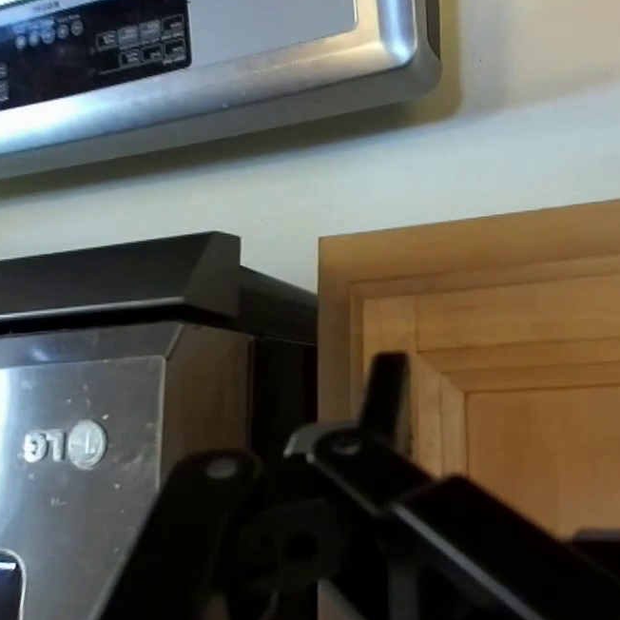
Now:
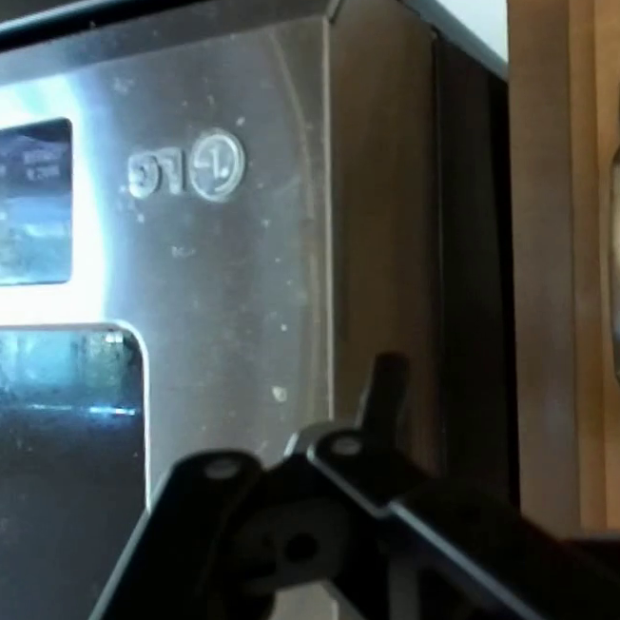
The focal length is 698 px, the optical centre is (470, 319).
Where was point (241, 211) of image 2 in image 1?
[100, 477]
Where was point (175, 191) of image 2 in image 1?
[56, 459]
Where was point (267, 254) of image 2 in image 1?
[116, 507]
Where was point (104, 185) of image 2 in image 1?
[6, 451]
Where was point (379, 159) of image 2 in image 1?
[202, 435]
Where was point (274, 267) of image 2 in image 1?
[119, 516]
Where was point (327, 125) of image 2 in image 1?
[162, 423]
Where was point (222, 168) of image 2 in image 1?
[91, 447]
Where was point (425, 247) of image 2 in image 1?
hidden
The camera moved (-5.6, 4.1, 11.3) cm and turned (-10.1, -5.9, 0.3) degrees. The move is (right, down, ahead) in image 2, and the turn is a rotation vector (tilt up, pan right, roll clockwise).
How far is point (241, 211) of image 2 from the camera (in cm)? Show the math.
Same point in image 1: (100, 477)
Lens distortion: small
Corrected for the turn = (100, 477) rotated by (10.1, 5.9, -0.3) degrees = (195, 349)
Disparity in y = 349 - 211 = 138 px
Pixels from centre = 349 - 319 = 30 px
Depth = (focal length * move down - pixels from centre * move ahead) / disparity = (698 * 4.1 - 30 * 11.3) / 138 = (2861.8 - 339) / 138 = 2522.8 / 138 = 18.3 cm
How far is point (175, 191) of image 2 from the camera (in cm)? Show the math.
Same point in image 1: (56, 459)
Lens distortion: small
Corrected for the turn = (56, 459) rotated by (10.1, 5.9, -0.3) degrees = (155, 332)
Disparity in y = 332 - 191 = 141 px
Pixels from centre = 332 - 319 = 13 px
Depth = (focal length * move down - pixels from centre * move ahead) / disparity = (698 * 4.1 - 13 * 11.3) / 141 = (2861.8 - 146.9) / 141 = 2714.9 / 141 = 19.3 cm
